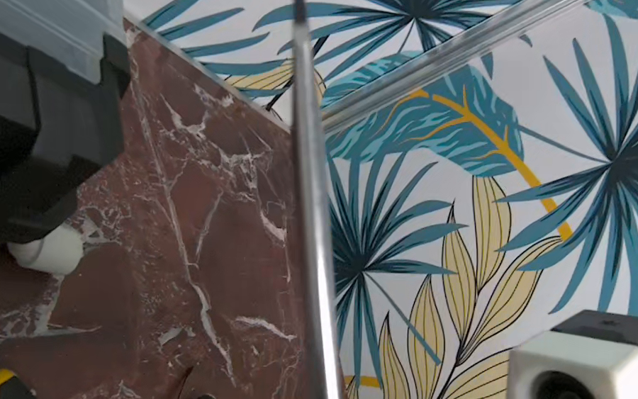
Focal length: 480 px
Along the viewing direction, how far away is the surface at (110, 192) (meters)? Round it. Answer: 0.45 m from the camera.
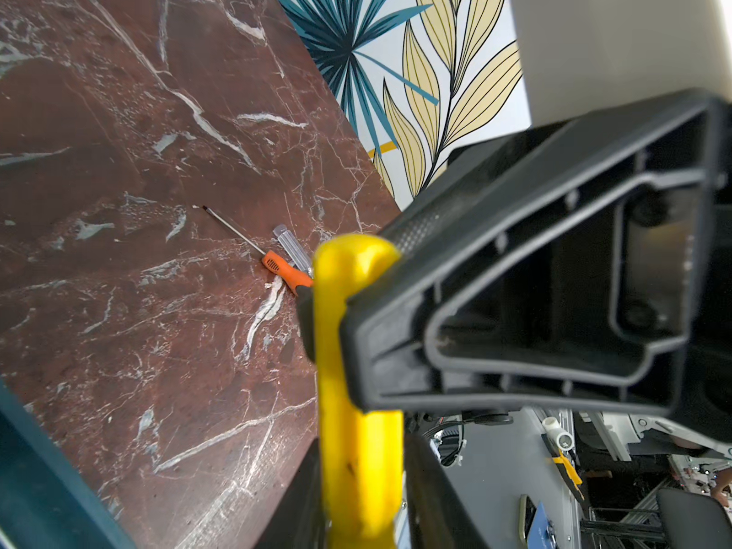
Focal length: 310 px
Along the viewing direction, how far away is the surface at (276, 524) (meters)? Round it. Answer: 0.06 m from the camera.
